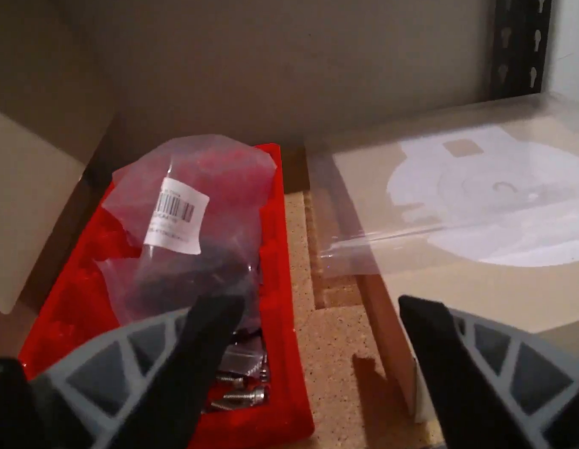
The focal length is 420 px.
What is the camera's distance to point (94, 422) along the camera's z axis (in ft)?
0.229

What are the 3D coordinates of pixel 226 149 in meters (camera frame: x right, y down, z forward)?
(-0.032, -0.036, 0.204)

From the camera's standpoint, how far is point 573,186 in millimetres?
219

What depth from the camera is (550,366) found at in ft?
0.251

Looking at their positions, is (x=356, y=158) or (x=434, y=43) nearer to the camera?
(x=356, y=158)

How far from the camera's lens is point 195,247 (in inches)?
7.53

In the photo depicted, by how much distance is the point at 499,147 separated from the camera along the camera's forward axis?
0.888 feet

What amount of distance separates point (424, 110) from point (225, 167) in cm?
30.5

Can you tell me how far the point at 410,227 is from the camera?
217 mm

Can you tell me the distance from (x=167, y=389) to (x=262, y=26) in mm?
348

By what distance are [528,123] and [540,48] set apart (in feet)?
0.440

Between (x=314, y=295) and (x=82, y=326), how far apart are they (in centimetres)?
12.5

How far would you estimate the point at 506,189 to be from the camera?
0.229 meters

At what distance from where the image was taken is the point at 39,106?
0.234 m

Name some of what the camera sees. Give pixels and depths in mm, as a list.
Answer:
- red bin [287, 363]: 142 mm

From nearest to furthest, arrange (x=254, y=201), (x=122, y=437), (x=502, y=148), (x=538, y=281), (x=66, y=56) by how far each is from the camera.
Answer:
(x=122, y=437) → (x=538, y=281) → (x=254, y=201) → (x=502, y=148) → (x=66, y=56)

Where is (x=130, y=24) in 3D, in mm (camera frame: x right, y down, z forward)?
(-142, -173, 345)
